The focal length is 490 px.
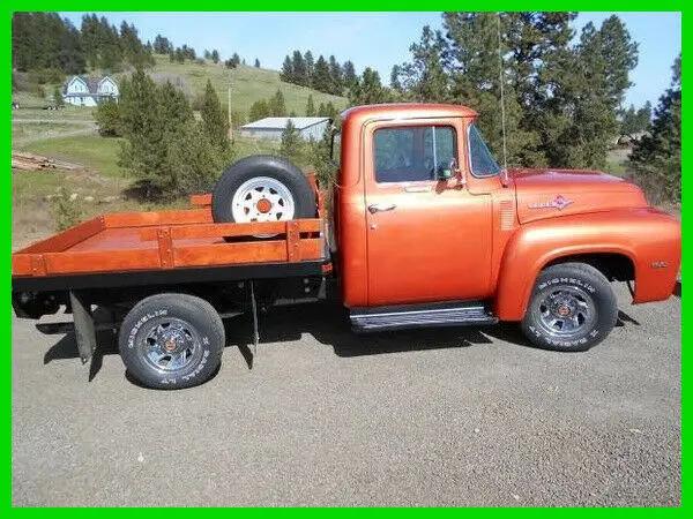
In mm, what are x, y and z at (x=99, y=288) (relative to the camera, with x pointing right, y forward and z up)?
(-2071, 4137, -247)

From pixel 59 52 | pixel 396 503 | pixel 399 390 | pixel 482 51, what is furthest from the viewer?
pixel 59 52

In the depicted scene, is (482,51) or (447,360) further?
(482,51)

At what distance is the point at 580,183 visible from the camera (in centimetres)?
455

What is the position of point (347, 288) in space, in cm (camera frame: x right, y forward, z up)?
(1, 433, -26)

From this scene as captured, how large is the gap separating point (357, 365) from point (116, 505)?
2.20 metres

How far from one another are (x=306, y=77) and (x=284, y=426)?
32.0 metres

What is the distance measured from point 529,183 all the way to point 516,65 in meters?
22.8

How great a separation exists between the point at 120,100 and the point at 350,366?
2753cm

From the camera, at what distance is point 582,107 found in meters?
23.1

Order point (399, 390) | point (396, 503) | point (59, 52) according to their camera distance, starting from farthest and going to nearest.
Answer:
1. point (59, 52)
2. point (399, 390)
3. point (396, 503)

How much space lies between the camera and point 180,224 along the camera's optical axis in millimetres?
5355

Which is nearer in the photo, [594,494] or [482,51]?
[594,494]

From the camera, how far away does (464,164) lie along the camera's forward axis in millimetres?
4254

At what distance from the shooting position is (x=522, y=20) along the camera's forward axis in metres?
24.8

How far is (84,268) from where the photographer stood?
3.91 meters

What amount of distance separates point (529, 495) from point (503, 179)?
102 inches

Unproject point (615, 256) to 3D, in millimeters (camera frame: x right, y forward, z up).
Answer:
(2498, 4582, 27)

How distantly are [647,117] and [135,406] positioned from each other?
38649mm

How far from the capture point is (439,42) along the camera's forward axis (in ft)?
51.1

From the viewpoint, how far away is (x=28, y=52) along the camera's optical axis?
221 feet

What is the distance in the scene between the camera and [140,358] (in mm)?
4141

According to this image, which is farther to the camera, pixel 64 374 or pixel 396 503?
pixel 64 374
